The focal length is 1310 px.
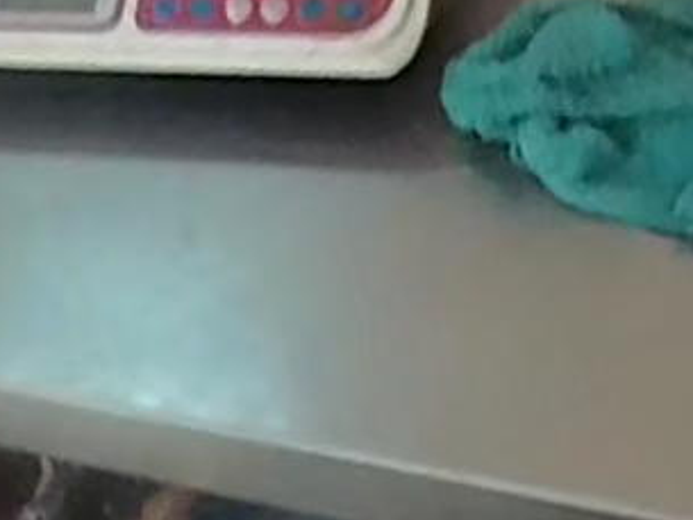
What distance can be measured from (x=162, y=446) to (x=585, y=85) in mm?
230

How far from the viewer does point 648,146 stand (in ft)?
1.840

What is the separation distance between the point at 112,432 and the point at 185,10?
8.47 inches

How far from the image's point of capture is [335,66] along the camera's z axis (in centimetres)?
59.3

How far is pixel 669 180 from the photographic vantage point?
539 millimetres

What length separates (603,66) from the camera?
556 millimetres

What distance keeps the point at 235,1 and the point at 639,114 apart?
0.191 meters

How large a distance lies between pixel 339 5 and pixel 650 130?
14.9 centimetres

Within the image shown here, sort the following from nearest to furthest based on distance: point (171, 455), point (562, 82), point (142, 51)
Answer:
point (171, 455) → point (562, 82) → point (142, 51)

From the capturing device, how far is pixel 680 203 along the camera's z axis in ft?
1.728

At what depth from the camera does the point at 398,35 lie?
23.03 inches

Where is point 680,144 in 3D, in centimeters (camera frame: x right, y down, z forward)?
(13.8, -4.8, 55.3)

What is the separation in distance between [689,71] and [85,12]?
0.281 metres

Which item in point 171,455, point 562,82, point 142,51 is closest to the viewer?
point 171,455

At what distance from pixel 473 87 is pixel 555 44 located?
1.58 inches

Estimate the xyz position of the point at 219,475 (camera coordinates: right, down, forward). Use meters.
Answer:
(-0.049, 0.083, 0.500)

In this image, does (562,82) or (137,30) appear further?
(137,30)

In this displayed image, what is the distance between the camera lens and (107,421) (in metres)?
0.506

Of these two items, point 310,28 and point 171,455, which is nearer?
point 171,455

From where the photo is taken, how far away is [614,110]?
1.816ft

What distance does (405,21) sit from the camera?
58.6cm

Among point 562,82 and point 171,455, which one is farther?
point 562,82

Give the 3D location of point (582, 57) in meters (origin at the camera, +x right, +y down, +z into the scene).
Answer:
(0.099, -0.085, 0.557)
